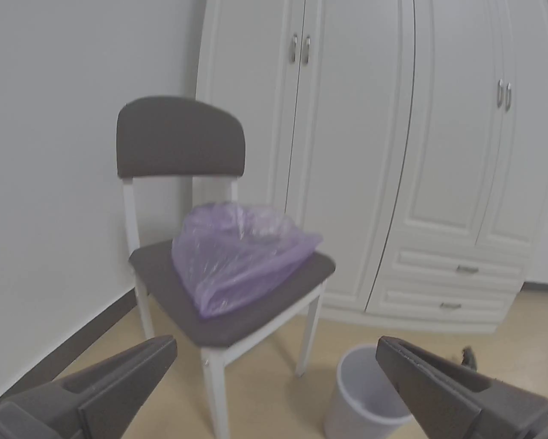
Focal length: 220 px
How much greater is the camera distance to the spot at pixel (420, 212) than to the spot at pixel (304, 246), in centimetres? Don't use digits.
=> Twenty-five centimetres
What depth would a depth sensor at the camera report for the spot at pixel (214, 111), in centimetres? Don't use digits.
=> Sixty centimetres
The spot at pixel (82, 137): less than 100 centimetres from camera? (Y/N)
=> Y
How far into the scene is the spot at pixel (315, 342), counting from the camera, in centimetres? Don't use digits.
=> Eighty centimetres
How far are the spot at pixel (420, 212) and the spot at pixel (214, 111) from each other, in centimetres? Don't use digits.
=> Seventy-seven centimetres
Under 110 centimetres from the camera, the spot at pixel (260, 379)? (Y/N)
=> Y
